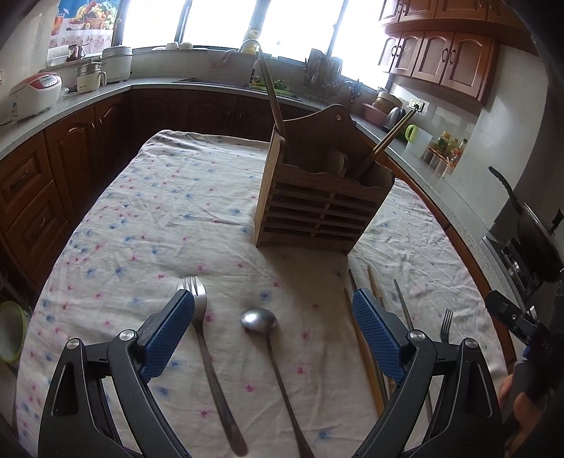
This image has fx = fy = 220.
Between pixel (135,314) and pixel (195,112), the more distant from the lens is pixel (195,112).
From where the picture was taken, pixel (387,240) is about 0.364 m away.
Looking at pixel (213,76) and pixel (157,294), the camera sits closer to pixel (157,294).
Along the camera's viewing axis, pixel (417,343) is 0.061 m out.
In the real scene, pixel (213,76) and pixel (417,343) are separated by 1.850 m, point to point.
Along the camera's viewing axis, pixel (380,294) is 0.264 m out.
The distance from pixel (135,314) to pixel (195,112) is 1.238 m.
